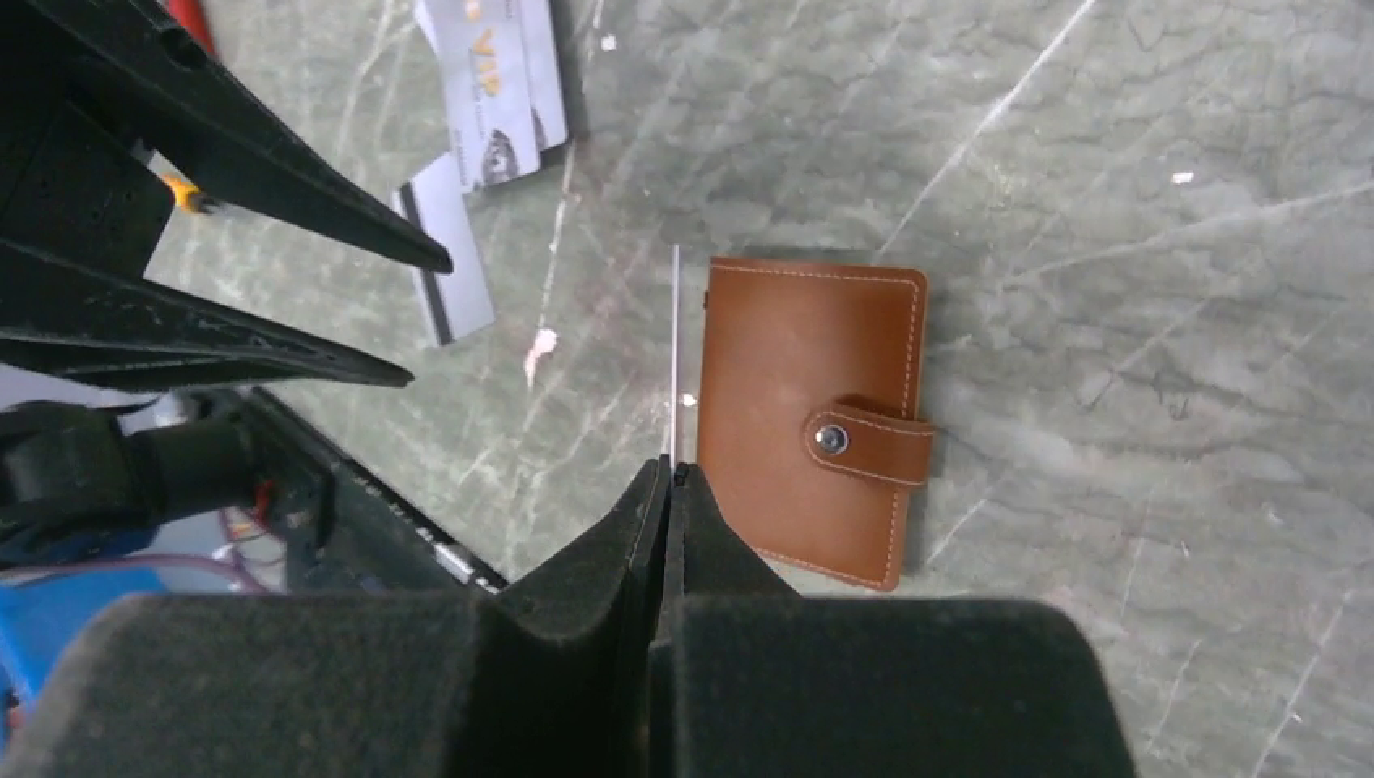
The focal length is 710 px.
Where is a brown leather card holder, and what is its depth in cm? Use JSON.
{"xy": [814, 438], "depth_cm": 22.6}
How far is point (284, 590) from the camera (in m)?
0.501
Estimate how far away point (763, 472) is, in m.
0.246
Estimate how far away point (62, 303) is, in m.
0.142
